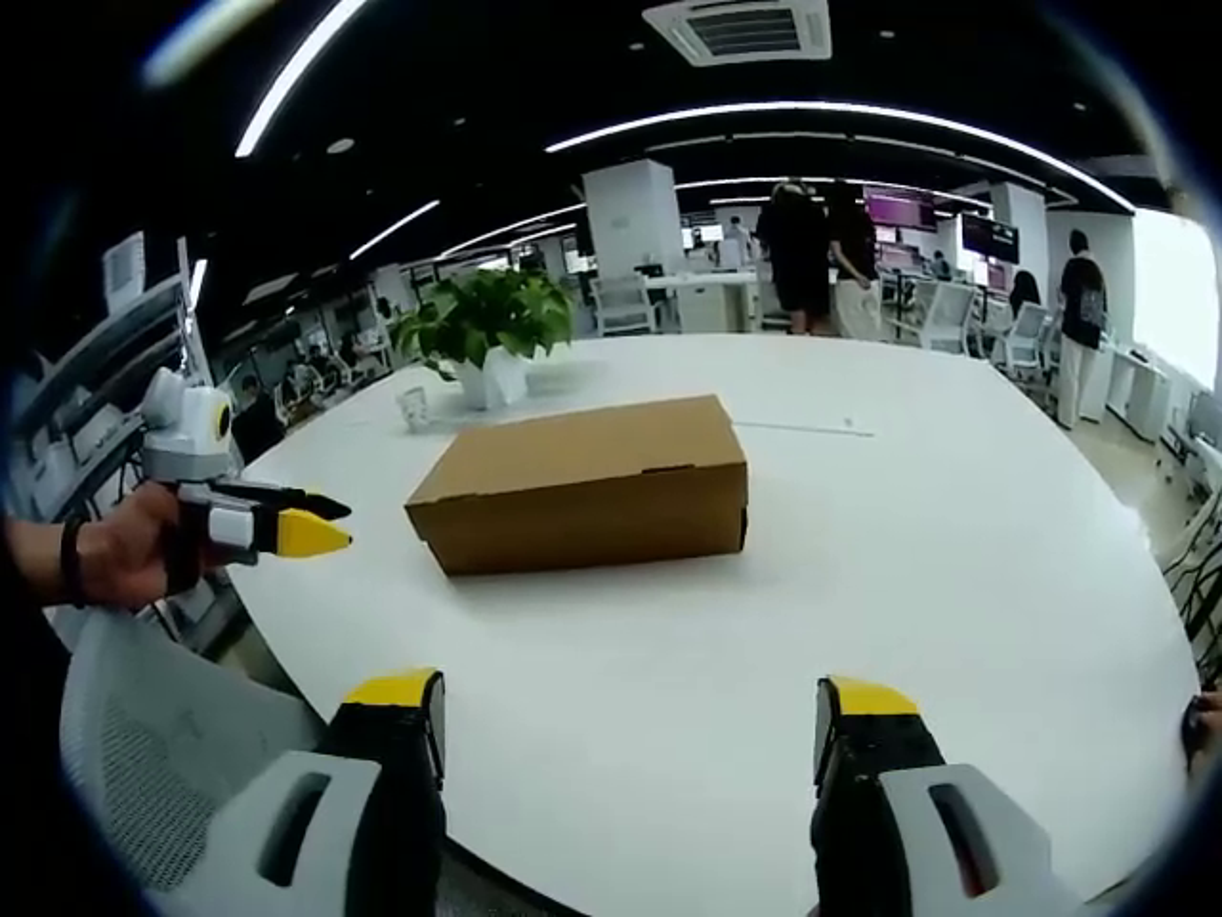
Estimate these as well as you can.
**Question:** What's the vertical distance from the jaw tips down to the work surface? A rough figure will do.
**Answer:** 0.13m

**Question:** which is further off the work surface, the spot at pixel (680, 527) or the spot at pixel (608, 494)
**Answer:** the spot at pixel (608, 494)

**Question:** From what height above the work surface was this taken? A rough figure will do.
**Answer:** 0.24m

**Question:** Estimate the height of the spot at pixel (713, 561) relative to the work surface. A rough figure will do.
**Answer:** 0.00m

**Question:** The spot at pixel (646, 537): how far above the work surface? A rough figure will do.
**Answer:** 0.03m

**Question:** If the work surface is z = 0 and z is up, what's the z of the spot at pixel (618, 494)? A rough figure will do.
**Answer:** 0.08m

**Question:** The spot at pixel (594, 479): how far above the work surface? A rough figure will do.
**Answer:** 0.09m

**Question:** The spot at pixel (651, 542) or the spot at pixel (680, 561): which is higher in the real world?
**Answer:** the spot at pixel (651, 542)

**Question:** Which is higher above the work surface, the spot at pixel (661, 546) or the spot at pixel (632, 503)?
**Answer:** the spot at pixel (632, 503)

